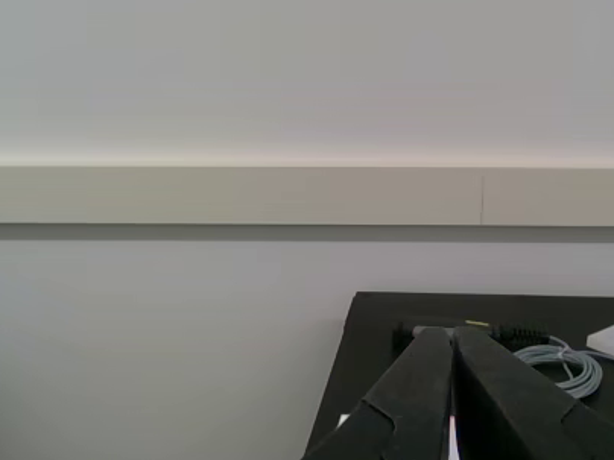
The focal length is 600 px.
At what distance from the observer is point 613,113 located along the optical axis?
976 mm

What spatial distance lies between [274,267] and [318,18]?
17.89 inches

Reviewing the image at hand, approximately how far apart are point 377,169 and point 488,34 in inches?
11.62

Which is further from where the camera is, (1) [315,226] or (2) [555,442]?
(1) [315,226]

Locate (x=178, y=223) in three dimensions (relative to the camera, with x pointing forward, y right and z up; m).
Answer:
(1.127, -0.230, 0.010)

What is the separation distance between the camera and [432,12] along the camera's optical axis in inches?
38.79

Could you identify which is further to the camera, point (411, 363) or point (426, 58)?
point (426, 58)

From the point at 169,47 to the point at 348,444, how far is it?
1089 mm

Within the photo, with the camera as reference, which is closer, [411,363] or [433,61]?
[411,363]

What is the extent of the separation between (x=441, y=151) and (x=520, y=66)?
19.7 centimetres

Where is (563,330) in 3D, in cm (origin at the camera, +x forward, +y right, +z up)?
(97.3, 44.2, -17.4)

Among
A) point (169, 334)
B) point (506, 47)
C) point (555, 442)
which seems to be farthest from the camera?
point (169, 334)

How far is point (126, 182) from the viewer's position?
1111 mm

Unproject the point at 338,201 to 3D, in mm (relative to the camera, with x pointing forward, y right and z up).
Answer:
(1062, 57, 51)

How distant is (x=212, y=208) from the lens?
3.609 ft

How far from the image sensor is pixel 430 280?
1.115m

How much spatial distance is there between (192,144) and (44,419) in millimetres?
673

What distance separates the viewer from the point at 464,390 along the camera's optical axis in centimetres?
8.4

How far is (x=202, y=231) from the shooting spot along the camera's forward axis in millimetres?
1146

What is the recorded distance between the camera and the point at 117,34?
1.080m

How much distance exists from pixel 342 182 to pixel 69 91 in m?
0.508

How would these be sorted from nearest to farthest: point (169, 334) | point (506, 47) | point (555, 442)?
point (555, 442) < point (506, 47) < point (169, 334)

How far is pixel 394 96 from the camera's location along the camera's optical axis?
102.8 cm
